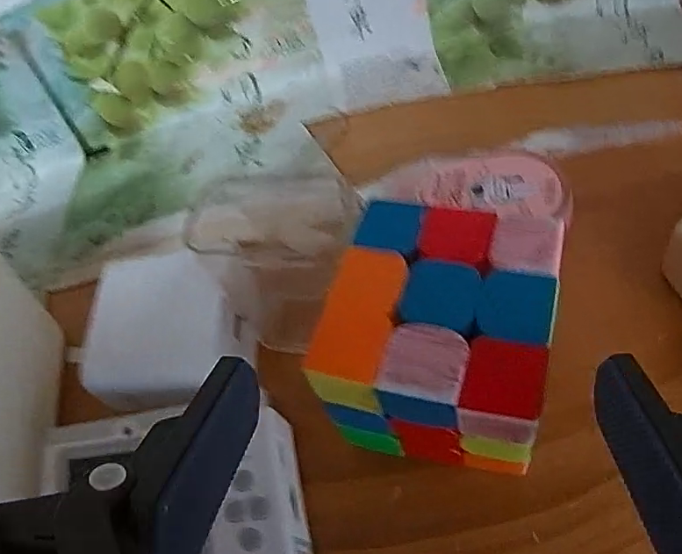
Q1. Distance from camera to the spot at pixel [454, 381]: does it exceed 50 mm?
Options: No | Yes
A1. Yes

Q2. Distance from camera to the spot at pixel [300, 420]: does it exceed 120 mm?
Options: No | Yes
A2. Yes

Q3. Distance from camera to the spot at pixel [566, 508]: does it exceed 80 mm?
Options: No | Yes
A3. Yes

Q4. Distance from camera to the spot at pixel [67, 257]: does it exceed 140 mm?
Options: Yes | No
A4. Yes

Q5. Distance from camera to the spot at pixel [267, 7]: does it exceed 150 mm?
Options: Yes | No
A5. Yes

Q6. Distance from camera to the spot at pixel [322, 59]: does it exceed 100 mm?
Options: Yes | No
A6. Yes

